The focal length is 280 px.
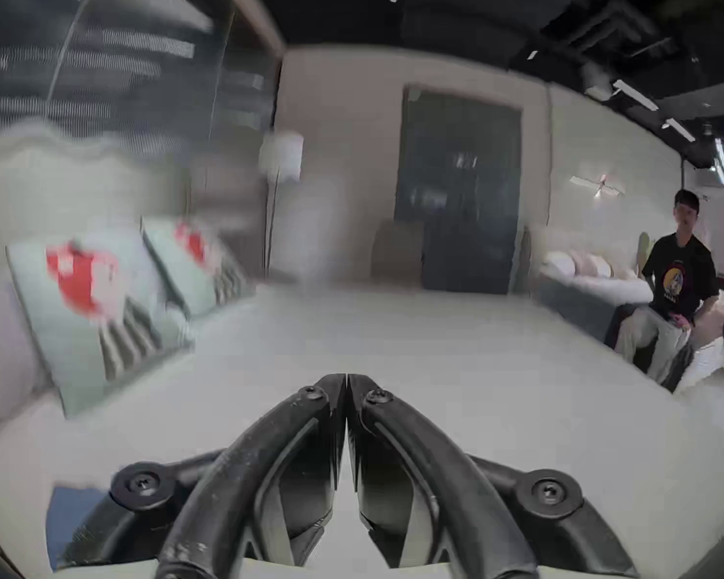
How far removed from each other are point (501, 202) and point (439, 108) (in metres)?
1.239

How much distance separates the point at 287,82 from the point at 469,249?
2.770m

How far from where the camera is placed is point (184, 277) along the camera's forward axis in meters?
0.822

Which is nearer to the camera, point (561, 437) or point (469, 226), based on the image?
point (561, 437)

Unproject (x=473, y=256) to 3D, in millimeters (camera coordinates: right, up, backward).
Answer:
(1253, 346, -2923)

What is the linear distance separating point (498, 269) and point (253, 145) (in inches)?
114.85

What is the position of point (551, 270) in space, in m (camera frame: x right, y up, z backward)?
(1.982, 0.152, -2.468)

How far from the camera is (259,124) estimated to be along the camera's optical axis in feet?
7.264

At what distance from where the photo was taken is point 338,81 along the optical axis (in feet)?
7.892

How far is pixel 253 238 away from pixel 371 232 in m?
1.200

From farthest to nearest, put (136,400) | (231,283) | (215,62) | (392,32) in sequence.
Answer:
1. (392,32)
2. (215,62)
3. (231,283)
4. (136,400)

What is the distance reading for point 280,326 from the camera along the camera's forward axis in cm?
87.9

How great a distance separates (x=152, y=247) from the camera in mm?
774

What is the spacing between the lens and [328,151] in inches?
103.52

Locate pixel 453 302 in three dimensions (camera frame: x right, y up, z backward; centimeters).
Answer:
(43.6, -6.8, -128.8)

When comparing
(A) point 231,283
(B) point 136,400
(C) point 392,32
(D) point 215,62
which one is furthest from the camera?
(C) point 392,32

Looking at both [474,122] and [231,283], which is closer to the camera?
[231,283]

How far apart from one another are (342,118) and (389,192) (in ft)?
3.112

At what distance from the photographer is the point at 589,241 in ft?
8.527

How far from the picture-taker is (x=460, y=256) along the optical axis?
292.3 centimetres

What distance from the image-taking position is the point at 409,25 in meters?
1.803

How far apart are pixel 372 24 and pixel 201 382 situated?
3.636 metres
